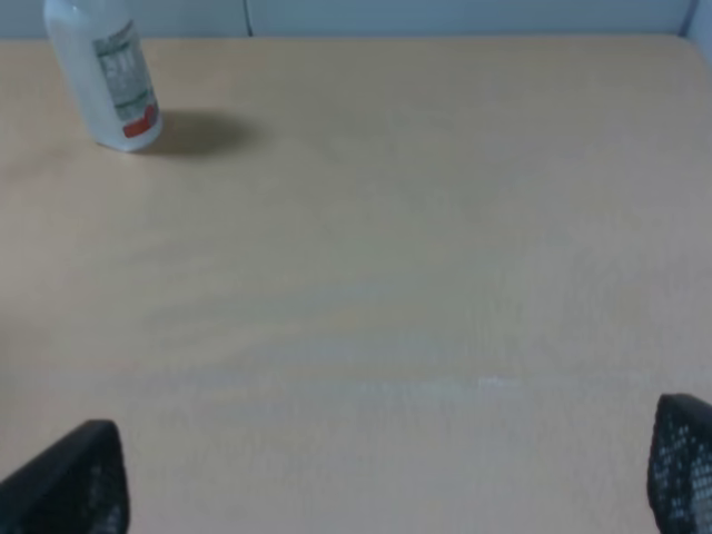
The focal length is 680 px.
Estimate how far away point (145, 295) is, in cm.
43.7
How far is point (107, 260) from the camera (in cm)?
45.6
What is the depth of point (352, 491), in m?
0.353
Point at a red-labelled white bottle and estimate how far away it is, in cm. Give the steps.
Pixel: (92, 32)
Endpoints: (68, 82), (144, 57)
Span in pixels = √((144 - 68)² + (82 - 57)²) = 80 px
Physical span ≈ 5.8 cm
Distance from the camera = focal length × physical span / span in pixels = 680 × 5.8 / 80 = 49.3 cm
